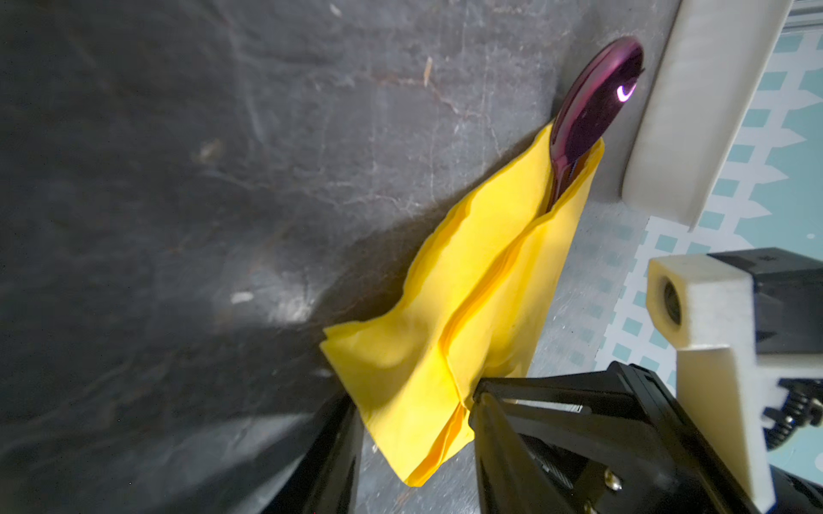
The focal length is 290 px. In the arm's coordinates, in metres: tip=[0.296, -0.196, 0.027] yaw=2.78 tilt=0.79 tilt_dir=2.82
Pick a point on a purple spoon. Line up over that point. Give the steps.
Purple spoon: at (601, 90)
Where the gripper would land: (392, 393)
Offset right in the image: about 0.110 m
Offset up in the image: about 0.092 m
Image right, in the arm's axes = (cos(yaw), sin(yaw)) = (cos(2.78), sin(2.78)) = (-0.935, 0.354)
Image up, in the arm's axes = (-sin(yaw), cos(yaw)) = (-0.354, -0.935)
Move = offset right * image right + offset up * image up = 0.110 * (-0.935, 0.354) + 0.092 * (-0.354, -0.935) = (-0.135, -0.047) m
Target = tip + move = (0.296, -0.196) + (-0.135, -0.047) = (0.161, -0.243) m
Length of the move = sqrt((-0.135)^2 + (-0.047)^2) = 0.143 m
Lined up already (within 0.02 m)? 0.143 >= 0.02, so no
